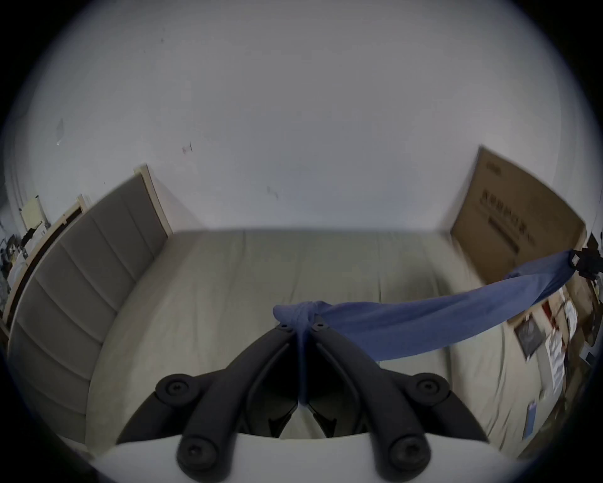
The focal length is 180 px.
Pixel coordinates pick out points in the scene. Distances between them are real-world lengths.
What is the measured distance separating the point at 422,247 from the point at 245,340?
0.745 metres

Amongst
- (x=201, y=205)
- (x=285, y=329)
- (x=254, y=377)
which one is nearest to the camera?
(x=254, y=377)

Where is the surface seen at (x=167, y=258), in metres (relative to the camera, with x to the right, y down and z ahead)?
(-0.573, 0.070, 0.626)

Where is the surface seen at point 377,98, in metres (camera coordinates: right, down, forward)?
(0.253, -0.476, 0.433)

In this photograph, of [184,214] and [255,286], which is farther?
[184,214]

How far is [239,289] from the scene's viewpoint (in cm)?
51.5

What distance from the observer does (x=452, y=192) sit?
2.024 feet

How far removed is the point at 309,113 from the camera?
0.489 metres

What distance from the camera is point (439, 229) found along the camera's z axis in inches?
29.34

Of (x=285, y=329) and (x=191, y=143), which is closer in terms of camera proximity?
(x=285, y=329)

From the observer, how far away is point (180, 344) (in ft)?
1.180

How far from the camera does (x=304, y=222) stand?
2.486 ft

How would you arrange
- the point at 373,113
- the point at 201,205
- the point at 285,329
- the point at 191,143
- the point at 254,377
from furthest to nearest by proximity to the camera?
the point at 201,205 → the point at 191,143 → the point at 373,113 → the point at 285,329 → the point at 254,377

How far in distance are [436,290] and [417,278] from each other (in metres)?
0.083

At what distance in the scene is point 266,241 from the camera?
69.6 centimetres

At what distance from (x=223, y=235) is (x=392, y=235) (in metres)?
0.738

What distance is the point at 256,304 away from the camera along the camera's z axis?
47.7cm

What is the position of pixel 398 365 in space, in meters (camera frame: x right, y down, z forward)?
(0.232, 0.296, 0.321)

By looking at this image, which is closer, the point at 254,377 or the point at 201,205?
the point at 254,377

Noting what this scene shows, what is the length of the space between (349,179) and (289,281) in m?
0.427

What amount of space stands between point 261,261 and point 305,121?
501 millimetres

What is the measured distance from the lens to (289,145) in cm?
56.1

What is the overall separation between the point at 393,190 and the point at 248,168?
1.884ft
